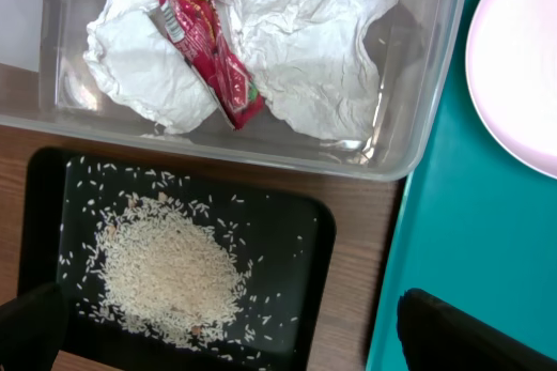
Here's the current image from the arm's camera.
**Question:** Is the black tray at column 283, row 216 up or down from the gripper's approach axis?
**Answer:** down

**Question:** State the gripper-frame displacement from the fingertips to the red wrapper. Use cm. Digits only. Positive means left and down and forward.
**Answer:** +3.3, -6.7, +22.6

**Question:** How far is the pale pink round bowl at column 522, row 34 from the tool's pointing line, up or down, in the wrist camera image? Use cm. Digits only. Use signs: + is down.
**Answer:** -5.7

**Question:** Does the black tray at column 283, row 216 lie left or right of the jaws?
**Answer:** right

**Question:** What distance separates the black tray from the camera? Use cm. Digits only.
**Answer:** 30.2

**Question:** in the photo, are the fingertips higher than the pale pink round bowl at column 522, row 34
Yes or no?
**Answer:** No

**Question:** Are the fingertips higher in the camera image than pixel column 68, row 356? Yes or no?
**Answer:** Yes

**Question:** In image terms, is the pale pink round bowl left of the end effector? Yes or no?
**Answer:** No

